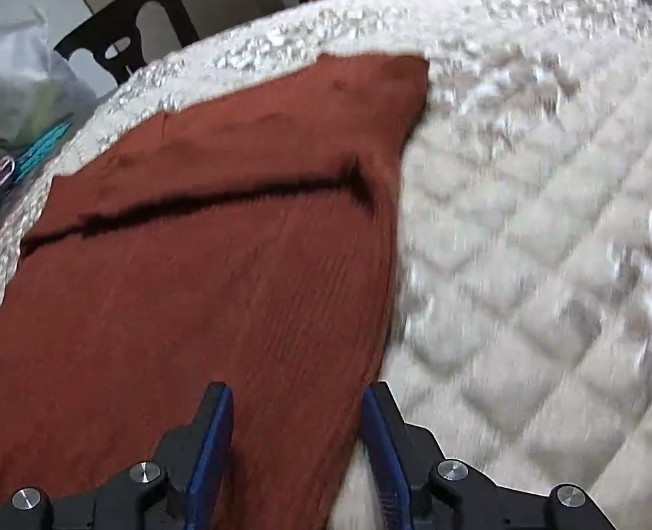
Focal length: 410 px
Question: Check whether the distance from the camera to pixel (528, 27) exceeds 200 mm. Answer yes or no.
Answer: Yes.

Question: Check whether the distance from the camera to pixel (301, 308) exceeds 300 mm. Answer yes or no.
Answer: No.

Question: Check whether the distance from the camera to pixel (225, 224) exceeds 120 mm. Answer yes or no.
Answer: Yes.

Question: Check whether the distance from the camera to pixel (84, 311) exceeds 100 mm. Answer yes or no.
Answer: Yes.

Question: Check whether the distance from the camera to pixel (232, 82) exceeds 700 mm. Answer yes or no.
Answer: No.

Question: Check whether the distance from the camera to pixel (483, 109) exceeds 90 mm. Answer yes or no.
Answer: Yes.

